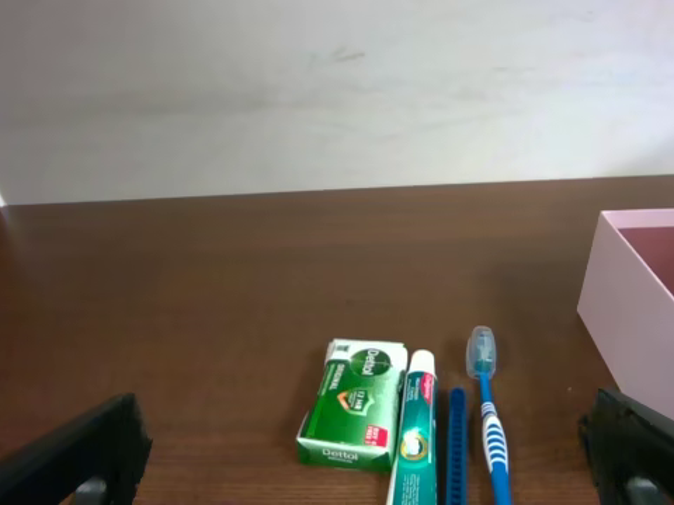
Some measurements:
Prompt: What lateral offset separates the toothpaste tube near column 413, row 449 from the gripper's fingertips?
Response: Right 1.0 inches.

Prompt: What lateral correction lines the TCP up with the blue toothbrush near column 486, row 413?
Response: Right 2.9 inches.

Prompt: Is 15 inches more than the distance from the fingertips to the green Dettol soap box near column 361, row 418? (yes/no)
Response: Yes.

Prompt: Tell me how much farther the gripper must advance to line up with the toothpaste tube near column 413, row 449.
Response: 4.5 inches.

Prompt: How far forward is the blue toothbrush near column 486, row 413, measured from the fingertips along where the gripper points?
Response: 5.6 inches.

Prompt: How much higher or lower than the tool line is the toothpaste tube near column 413, row 449, as seen by the wrist camera?
Response: Down 5.7 inches.

